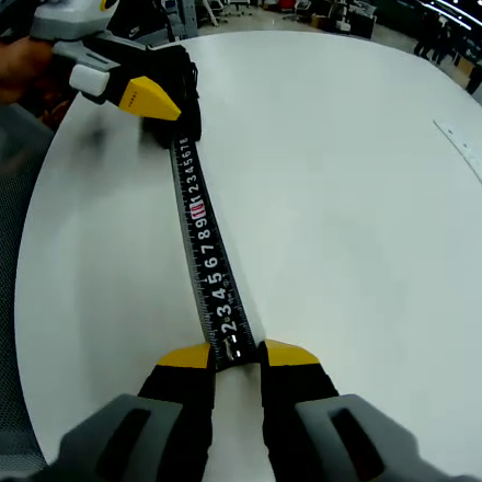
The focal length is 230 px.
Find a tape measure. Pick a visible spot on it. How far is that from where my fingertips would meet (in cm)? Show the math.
Where the fingertips would meet: pixel (246, 339), depth: about 12.5 cm
Tape measure: pixel (219, 305), depth: about 12.5 cm
Forward = object depth - fingertip depth = 12.5 - 12.5 = 0.0 cm
Right of the fingertips: about -1.5 cm
Down from the fingertips: about -2.2 cm
Straight-line distance = sqrt(forward^2 + right^2 + down^2) = sqrt(0.0^2 + (-1.5)^2 + (-2.2)^2) = 2.7 cm
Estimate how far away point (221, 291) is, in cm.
12.9
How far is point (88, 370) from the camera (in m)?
0.117
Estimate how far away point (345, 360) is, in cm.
12.1
